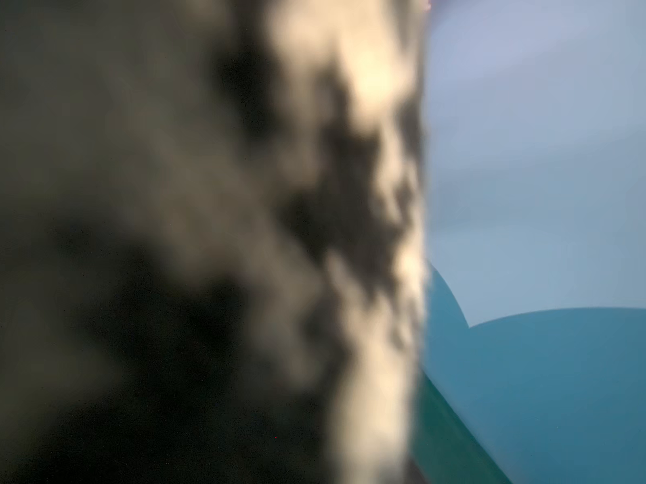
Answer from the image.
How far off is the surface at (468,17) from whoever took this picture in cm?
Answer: 37.5 centimetres
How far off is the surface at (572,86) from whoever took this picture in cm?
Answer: 31.1 centimetres
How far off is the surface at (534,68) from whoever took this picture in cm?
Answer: 33.2 centimetres
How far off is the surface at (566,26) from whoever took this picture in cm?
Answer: 31.0 centimetres
